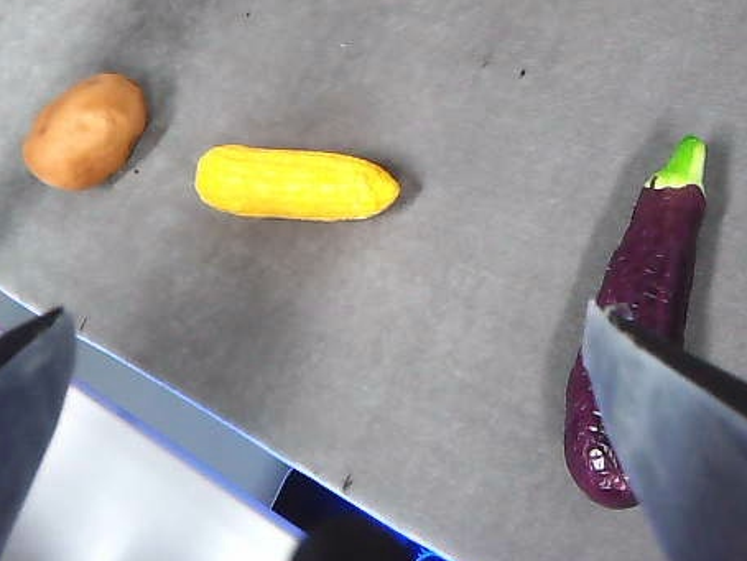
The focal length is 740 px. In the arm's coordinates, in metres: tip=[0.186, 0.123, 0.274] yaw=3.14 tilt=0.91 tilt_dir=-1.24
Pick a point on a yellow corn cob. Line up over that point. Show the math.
Yellow corn cob: pixel (241, 180)
Spot straight below the gripper: (545, 474)
Offset right in the picture ≈ -0.152 m
Offset up in the picture ≈ 0.163 m
Picture right, in the arm's axes = (cos(yaw), sin(yaw)) = (cos(3.14), sin(3.14)) = (-1.000, 0.002)
Picture up, in the arm's axes = (-sin(yaw), cos(yaw)) = (-0.002, -1.000)
Move = offset right × picture right + offset up × picture up = -0.152 × (-1.000, 0.002) + 0.163 × (-0.002, -1.000) = (0.152, -0.163) m
Target = tip + move = (0.186, 0.123) + (0.152, -0.163) = (0.338, -0.040) m
Length of the move = √(0.152² + (-0.163)²) = 0.223 m
Lined up already (within 0.02 m)? 0.223 ≥ 0.02, so no
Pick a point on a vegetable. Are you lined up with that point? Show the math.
Vegetable: pixel (650, 265)
Spot straight below the gripper: (545, 474)
Offset right in the picture ≈ 0.062 m
Offset up in the picture ≈ 0.084 m
Picture right, in the arm's axes = (cos(yaw), sin(yaw)) = (cos(3.14), sin(3.14)) = (-1.000, 0.002)
Picture up, in the arm's axes = (-sin(yaw), cos(yaw)) = (-0.002, -1.000)
Move = offset right × picture right + offset up × picture up = 0.062 × (-1.000, 0.002) + 0.084 × (-0.002, -1.000) = (-0.062, -0.084) m
Target = tip + move = (0.186, 0.123) + (-0.062, -0.084) = (0.124, 0.039) m
Length of the move = √((-0.062)² + (-0.084)²) = 0.104 m
Lined up (within 0.02 m)? 0.104 ≥ 0.02, so no
